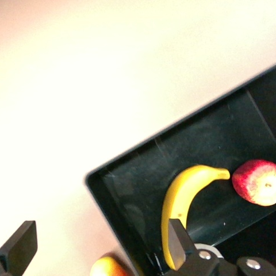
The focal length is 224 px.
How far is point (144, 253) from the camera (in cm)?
38.1
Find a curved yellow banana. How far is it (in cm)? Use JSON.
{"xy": [180, 192], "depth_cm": 35.7}
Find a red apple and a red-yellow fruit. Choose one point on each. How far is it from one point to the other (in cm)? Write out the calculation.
Red apple: at (260, 183), depth ≈ 33.1 cm
Red-yellow fruit: at (107, 268), depth ≈ 35.6 cm
Offset in the image plane ≈ 27.0 cm
Depth offset = 35.6 - 33.1 = 2.5 cm
Straight-line distance = sqrt(offset in the image plane^2 + depth offset^2) = sqrt(27.0^2 + 2.5^2) = 27.1 cm
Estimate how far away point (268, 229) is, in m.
0.364
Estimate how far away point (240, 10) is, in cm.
39.6
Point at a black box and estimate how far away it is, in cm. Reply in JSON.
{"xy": [122, 189], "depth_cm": 39.3}
